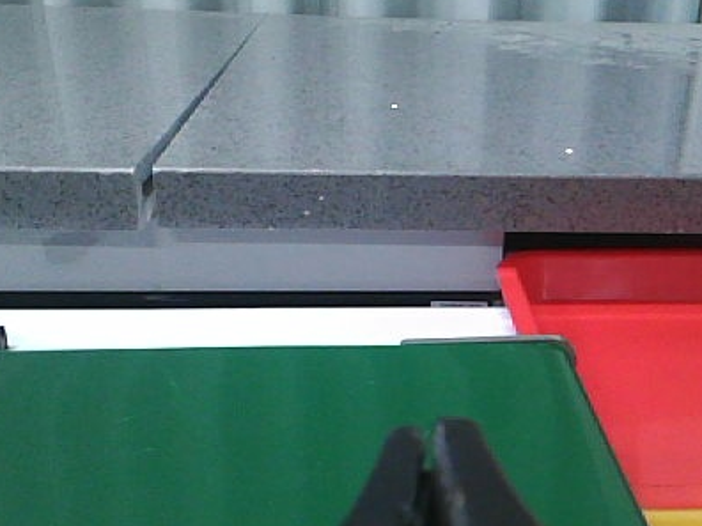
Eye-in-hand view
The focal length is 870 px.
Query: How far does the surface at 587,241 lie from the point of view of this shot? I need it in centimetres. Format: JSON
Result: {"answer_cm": 55.9}
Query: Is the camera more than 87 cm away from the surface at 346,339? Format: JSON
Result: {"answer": false}
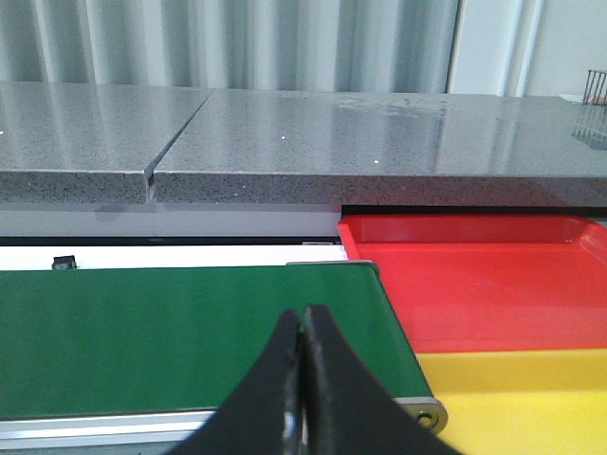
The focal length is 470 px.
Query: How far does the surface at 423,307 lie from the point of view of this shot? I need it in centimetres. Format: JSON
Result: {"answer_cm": 45.5}
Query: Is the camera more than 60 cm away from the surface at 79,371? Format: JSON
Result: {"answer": false}
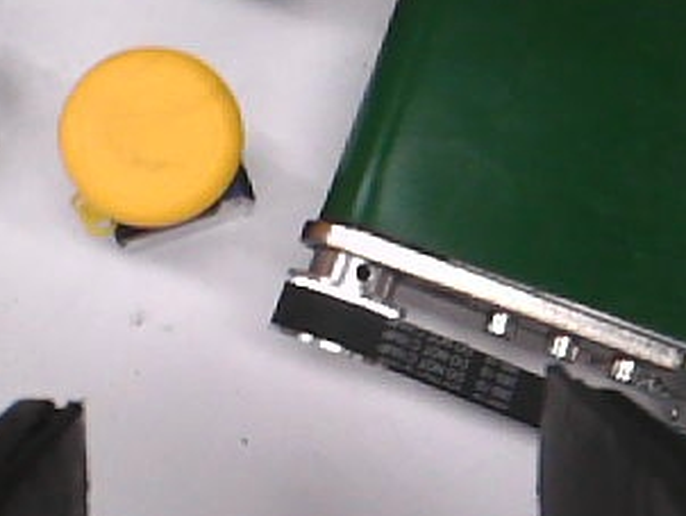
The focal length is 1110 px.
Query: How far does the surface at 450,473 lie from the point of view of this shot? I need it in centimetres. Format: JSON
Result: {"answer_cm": 30.1}
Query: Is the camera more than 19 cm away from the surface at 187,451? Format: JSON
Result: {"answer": true}
